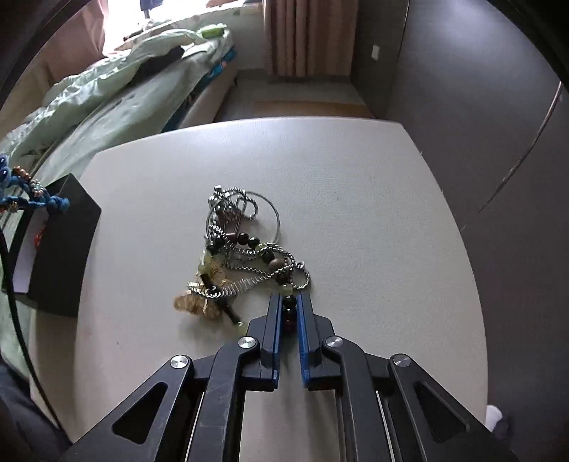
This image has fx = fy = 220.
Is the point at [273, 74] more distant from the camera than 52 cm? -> yes
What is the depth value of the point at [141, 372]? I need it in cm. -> 10.0 cm
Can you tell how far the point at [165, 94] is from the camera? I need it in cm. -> 39.6 cm
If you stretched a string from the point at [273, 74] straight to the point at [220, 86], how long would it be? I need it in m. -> 0.552 m
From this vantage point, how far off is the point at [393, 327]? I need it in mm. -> 113 mm
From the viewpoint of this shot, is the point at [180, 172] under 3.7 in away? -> no
